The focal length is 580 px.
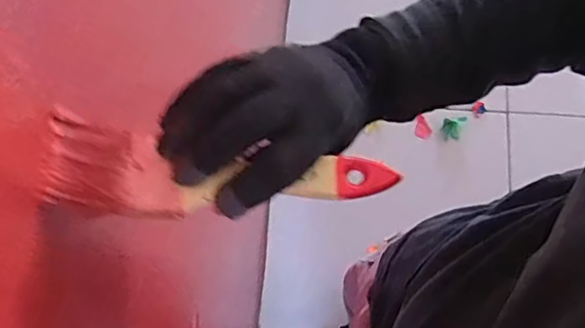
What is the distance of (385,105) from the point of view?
0.399 meters

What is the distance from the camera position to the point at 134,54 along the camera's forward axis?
62.07 inches

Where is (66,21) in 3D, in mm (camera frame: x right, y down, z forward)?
(-569, -360, 1460)

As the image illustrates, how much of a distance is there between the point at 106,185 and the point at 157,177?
1.07 inches

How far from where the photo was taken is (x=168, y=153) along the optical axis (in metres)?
0.313

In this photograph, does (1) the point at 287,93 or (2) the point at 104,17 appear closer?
(1) the point at 287,93

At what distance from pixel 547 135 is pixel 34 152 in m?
1.422

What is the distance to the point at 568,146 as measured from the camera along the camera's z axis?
148.7cm

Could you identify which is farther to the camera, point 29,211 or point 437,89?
point 437,89

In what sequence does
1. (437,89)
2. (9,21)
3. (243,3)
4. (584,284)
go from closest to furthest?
(584,284) → (437,89) → (9,21) → (243,3)

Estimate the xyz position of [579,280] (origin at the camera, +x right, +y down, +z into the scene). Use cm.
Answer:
(14.1, 5.7, 28.5)

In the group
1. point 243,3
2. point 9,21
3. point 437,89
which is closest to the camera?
point 437,89

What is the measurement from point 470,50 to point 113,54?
1328 millimetres

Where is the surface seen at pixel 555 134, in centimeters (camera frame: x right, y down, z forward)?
(66.7, -7.6, 147.1)

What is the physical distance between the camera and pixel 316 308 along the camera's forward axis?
74.90 inches

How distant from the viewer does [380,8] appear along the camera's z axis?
5.713 feet

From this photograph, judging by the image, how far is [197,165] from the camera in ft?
0.988

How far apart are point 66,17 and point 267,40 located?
20.97 inches

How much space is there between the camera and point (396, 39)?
0.374 meters

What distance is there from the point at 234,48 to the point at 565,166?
939 millimetres

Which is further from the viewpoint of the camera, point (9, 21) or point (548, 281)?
point (9, 21)

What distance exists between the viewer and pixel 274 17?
1632 mm

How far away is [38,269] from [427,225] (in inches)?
16.13
